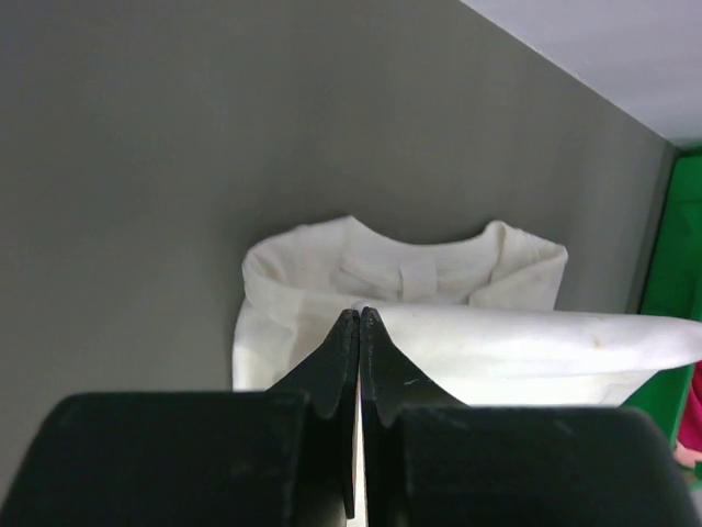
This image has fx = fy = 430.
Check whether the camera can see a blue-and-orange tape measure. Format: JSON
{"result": false}

Camera-to-spot at pixel (x=66, y=289) range, in cm? Format: JSON
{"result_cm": 17.2}

Can the camera see the cloth right now? Format: JSON
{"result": true}

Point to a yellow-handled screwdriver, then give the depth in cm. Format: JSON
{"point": null, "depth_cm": null}

What's the distance from my viewpoint to the spot at pixel (x=310, y=141), in cm? Format: JSON
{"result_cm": 22.1}

